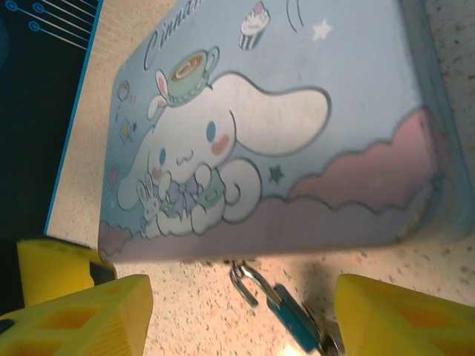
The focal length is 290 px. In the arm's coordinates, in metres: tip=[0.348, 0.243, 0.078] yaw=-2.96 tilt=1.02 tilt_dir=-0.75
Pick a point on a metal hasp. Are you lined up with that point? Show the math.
Metal hasp: pixel (299, 322)
Going straight down, the gripper lands at: (242, 288)
Error right in the image ≈ -0.014 m, ignoring height (the point only appears right of the landing spot because of the viewpoint)
Error up in the image ≈ -0.018 m
Image right, in the arm's axes = (cos(yaw), sin(yaw)) = (cos(-2.96), sin(-2.96)) = (-0.984, -0.181)
Image up, in the arm's axes = (-sin(yaw), cos(yaw)) = (0.181, -0.984)
Move = error right * image right + error up * image up = -0.014 * (-0.984, -0.181) + (-0.018) * (0.181, -0.984) = (0.011, 0.020) m
Target = tip + move = (0.348, 0.243) + (0.011, 0.020) = (0.359, 0.263) m
Distance to move = sqrt(0.011^2 + 0.020^2) = 0.023 m
Lined up (within 0.02 m)? 0.023 >= 0.02, so no
